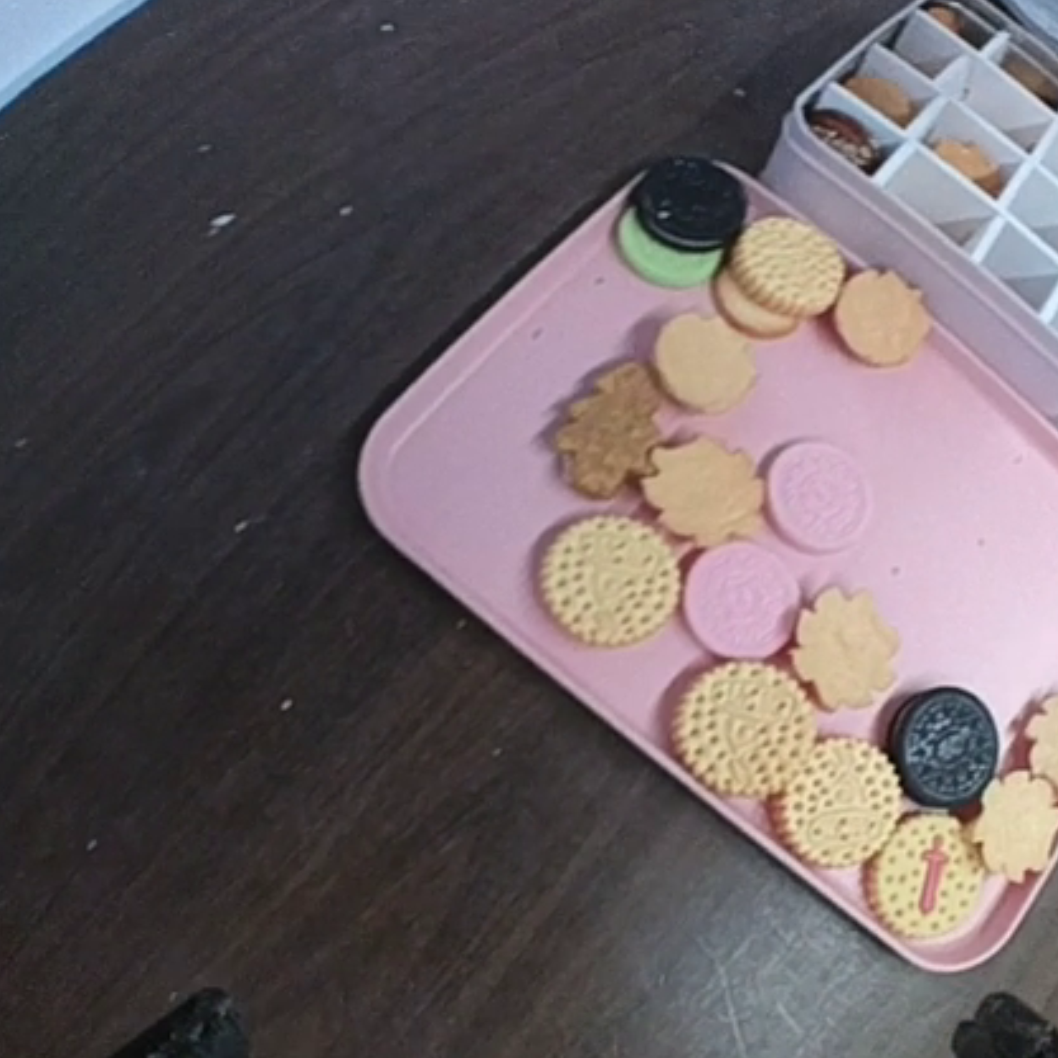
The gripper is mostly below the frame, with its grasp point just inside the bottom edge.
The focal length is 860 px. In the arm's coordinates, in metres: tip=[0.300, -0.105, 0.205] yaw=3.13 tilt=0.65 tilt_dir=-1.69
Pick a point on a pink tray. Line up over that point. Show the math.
Pink tray: pixel (988, 503)
Going straight down, the gripper lands at: (553, 890)
Gap right in the picture ≈ 0.177 m
Gap up in the picture ≈ 0.149 m
Picture right, in the arm's axes = (cos(yaw), sin(yaw)) = (cos(3.13), sin(3.13)) = (-1.000, 0.012)
Picture up, in the arm's axes = (-sin(yaw), cos(yaw)) = (-0.012, -1.000)
Move = gap right × picture right + gap up × picture up = 0.177 × (-1.000, 0.012) + 0.149 × (-0.012, -1.000) = (-0.179, -0.147) m
New position = tip + move = (0.300, -0.105) + (-0.179, -0.147) = (0.121, -0.252) m
Distance to move = √((-0.179)² + (-0.147)²) = 0.232 m
Lined up already (within 0.02 m)? 0.232 ≥ 0.02, so no
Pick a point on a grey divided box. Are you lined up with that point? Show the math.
Grey divided box: pixel (1056, 270)
Going straight down, the gripper lands at: (553, 890)
Gap right in the picture ≈ 0.201 m
Gap up in the picture ≈ 0.239 m
Picture right, in the arm's axes = (cos(yaw), sin(yaw)) = (cos(3.13), sin(3.13)) = (-1.000, 0.012)
Picture up, in the arm's axes = (-sin(yaw), cos(yaw)) = (-0.012, -1.000)
Move = gap right × picture right + gap up × picture up = 0.201 × (-1.000, 0.012) + 0.239 × (-0.012, -1.000) = (-0.204, -0.237) m
New position = tip + move = (0.300, -0.105) + (-0.204, -0.237) = (0.096, -0.342) m
Distance to move = √((-0.204)² + (-0.237)²) = 0.313 m
Lined up (within 0.02 m)? 0.313 ≥ 0.02, so no
